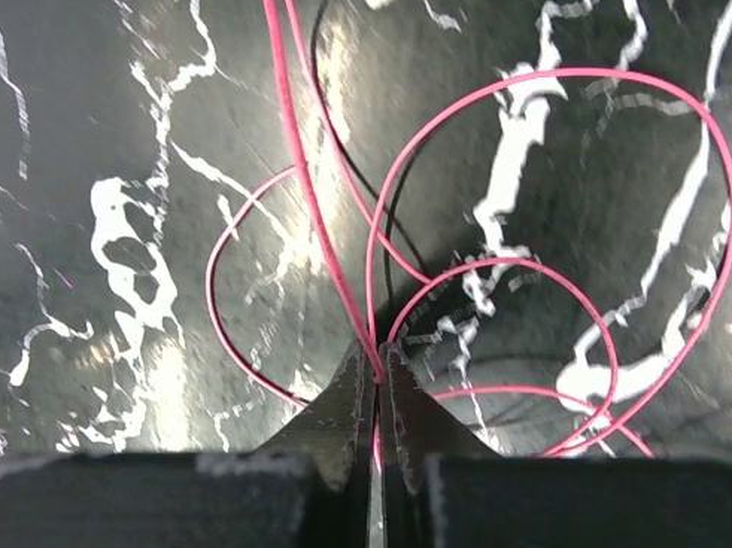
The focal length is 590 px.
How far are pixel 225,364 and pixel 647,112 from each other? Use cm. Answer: 13 centimetres
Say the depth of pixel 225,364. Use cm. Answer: 17 centimetres
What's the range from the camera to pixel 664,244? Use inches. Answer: 5 inches
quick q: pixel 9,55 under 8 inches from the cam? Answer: Yes
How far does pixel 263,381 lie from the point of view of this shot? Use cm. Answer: 17 centimetres
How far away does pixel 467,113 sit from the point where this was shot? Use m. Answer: 0.12 metres
